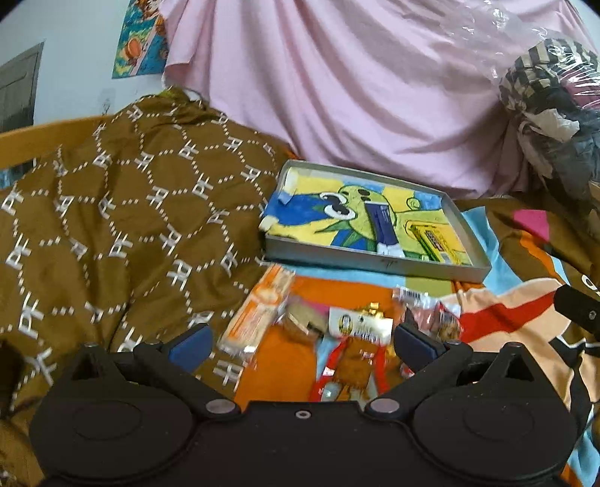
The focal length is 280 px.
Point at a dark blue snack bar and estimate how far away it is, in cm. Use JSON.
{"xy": [383, 226], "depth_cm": 44.7}
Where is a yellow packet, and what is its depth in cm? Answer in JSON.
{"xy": [431, 240], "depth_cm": 43.2}
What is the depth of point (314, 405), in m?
0.062
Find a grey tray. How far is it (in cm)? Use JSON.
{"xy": [379, 261], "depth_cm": 36.7}
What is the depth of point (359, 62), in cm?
51.3
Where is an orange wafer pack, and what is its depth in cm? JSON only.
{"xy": [261, 311], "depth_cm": 28.0}
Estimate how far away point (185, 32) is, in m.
0.452
